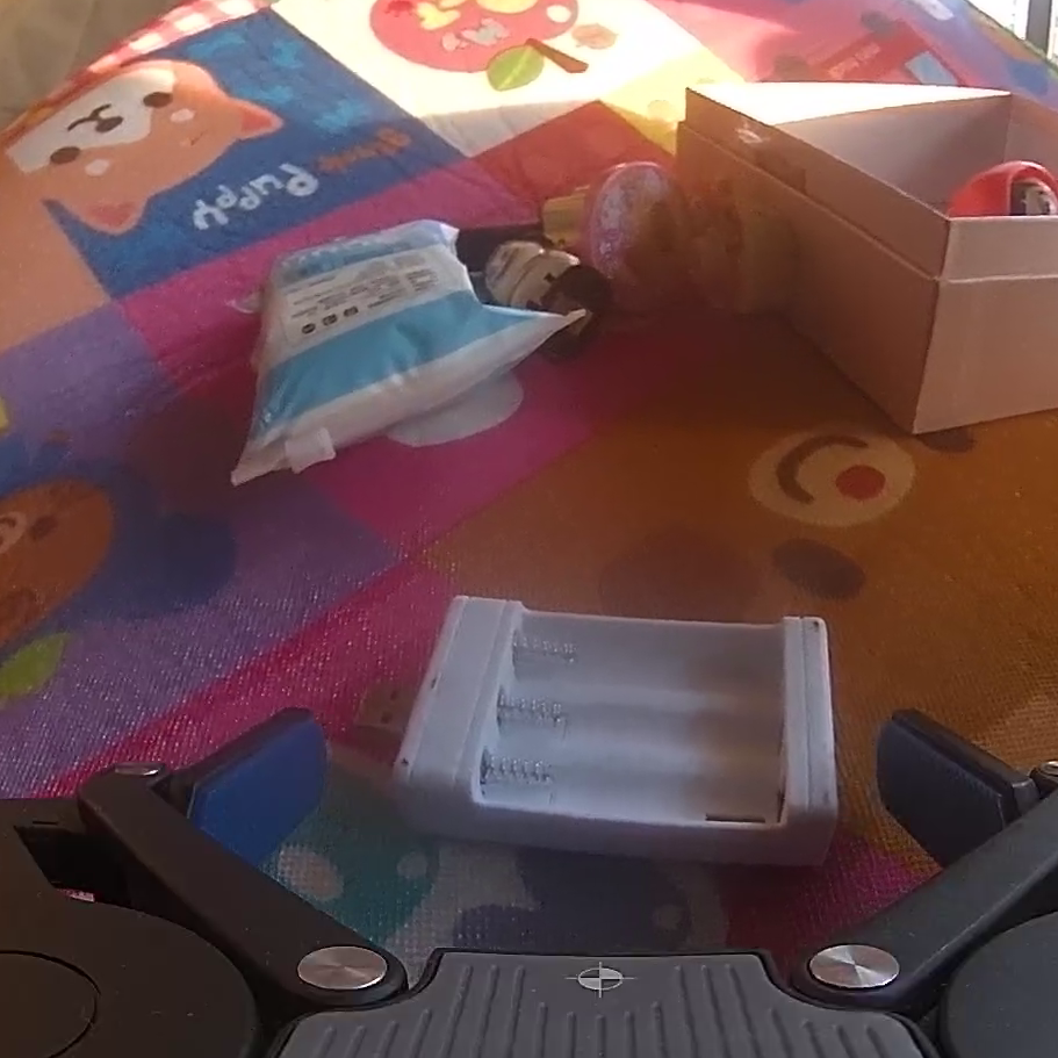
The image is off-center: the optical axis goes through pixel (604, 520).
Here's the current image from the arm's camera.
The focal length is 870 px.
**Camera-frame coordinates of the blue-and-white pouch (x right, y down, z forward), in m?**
-0.060, -0.046, 0.225

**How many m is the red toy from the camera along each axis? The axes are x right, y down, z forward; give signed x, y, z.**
0.176, -0.128, 0.309

